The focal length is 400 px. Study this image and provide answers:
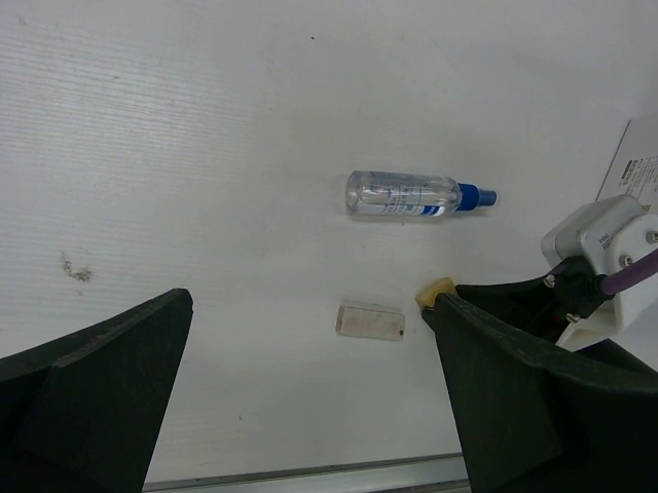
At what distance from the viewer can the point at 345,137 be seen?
0.311 metres

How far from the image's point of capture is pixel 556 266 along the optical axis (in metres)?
0.179

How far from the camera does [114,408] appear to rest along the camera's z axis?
97 millimetres

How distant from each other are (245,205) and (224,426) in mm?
156

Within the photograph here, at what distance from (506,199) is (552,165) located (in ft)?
0.217

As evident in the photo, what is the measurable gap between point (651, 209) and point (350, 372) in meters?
0.295

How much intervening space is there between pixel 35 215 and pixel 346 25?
0.257 metres

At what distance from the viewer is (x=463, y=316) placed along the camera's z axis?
11.8cm

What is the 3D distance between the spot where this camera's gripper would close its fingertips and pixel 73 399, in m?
0.083

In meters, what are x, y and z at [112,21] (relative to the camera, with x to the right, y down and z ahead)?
(-0.137, -0.150, 0.257)

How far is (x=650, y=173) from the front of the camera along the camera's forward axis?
361 mm

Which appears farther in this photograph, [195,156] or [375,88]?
[375,88]

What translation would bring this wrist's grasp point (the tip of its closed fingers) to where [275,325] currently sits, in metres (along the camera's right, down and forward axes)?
(-0.031, 0.035, 0.143)

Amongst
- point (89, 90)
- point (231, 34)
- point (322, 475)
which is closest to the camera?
point (89, 90)

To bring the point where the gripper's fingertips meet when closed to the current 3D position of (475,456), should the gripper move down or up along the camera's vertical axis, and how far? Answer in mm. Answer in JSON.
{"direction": "down", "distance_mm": 38}

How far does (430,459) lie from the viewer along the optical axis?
0.338m

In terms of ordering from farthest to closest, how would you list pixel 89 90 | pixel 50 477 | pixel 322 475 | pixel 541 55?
pixel 541 55, pixel 322 475, pixel 89 90, pixel 50 477

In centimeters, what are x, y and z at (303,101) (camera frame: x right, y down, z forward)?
(-1.6, -11.4, 29.9)

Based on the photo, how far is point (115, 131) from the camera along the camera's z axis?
0.845 ft

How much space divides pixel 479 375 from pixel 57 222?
0.256 metres

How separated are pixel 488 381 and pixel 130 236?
0.237m

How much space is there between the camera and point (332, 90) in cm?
30.7

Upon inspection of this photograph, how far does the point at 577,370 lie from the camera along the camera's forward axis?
2.98 inches

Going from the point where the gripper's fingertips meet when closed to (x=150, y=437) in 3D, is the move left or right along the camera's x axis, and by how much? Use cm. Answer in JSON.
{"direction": "left", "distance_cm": 4.6}

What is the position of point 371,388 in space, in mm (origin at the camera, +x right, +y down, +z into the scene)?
(37, 108, 318)

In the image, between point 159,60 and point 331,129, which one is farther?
point 331,129
